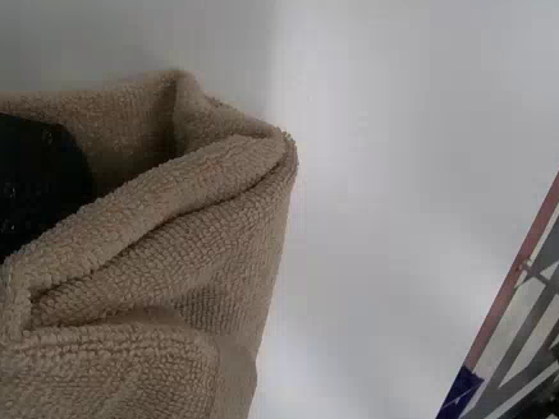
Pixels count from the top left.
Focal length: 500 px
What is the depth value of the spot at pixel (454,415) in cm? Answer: 229.4 cm
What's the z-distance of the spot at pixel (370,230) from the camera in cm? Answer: 36.7 cm
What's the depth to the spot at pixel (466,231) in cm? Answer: 46.4 cm
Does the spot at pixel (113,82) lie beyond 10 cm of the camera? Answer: Yes
